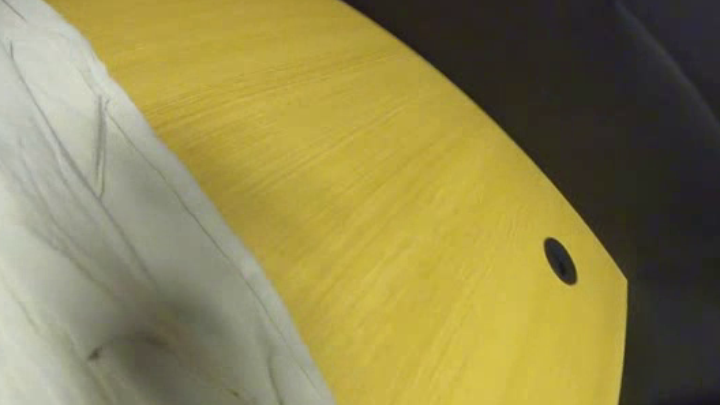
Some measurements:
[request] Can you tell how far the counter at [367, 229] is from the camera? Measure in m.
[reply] 0.271 m
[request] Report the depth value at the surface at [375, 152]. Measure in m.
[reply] 0.327 m
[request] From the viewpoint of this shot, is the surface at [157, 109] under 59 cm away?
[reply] yes
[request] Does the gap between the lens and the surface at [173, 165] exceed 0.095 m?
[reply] yes
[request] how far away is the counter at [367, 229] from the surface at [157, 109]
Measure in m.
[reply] 0.154 m
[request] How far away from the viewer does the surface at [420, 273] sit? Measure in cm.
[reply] 27.3 cm
